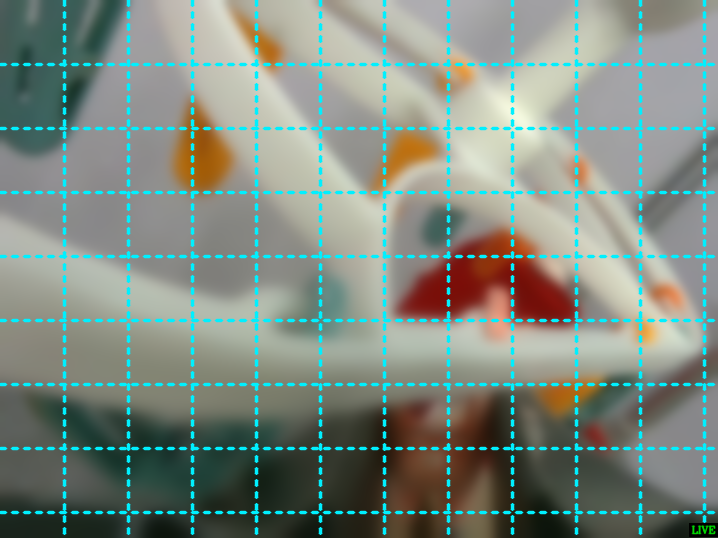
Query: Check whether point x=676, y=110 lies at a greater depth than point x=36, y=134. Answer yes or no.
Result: Yes
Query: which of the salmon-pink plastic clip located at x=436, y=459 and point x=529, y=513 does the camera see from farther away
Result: The salmon-pink plastic clip located at x=436, y=459
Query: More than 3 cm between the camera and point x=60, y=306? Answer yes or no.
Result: Yes
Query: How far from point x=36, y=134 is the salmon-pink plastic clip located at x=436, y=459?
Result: About 12 cm
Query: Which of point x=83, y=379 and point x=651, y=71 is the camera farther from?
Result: Point x=651, y=71
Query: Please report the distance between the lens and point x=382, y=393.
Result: About 10 cm
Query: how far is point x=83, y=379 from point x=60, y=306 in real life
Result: About 1 cm
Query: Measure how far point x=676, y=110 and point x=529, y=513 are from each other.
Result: About 66 cm
